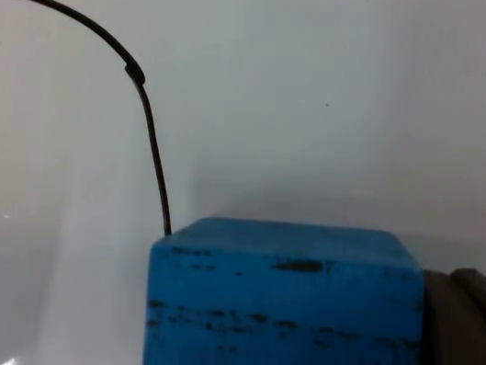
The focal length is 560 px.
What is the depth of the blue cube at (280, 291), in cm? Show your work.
Physical size: about 5.1 cm
Endpoints: (147, 291), (423, 291)
Apparent size = 423 - 147 = 276 px
Distance from the camera = focal length * physical size / apparent size = 560 * 5.1 / 276 = 10.3 cm
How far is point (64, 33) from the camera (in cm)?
17.0
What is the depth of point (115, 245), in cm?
16.4
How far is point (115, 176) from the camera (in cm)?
16.4
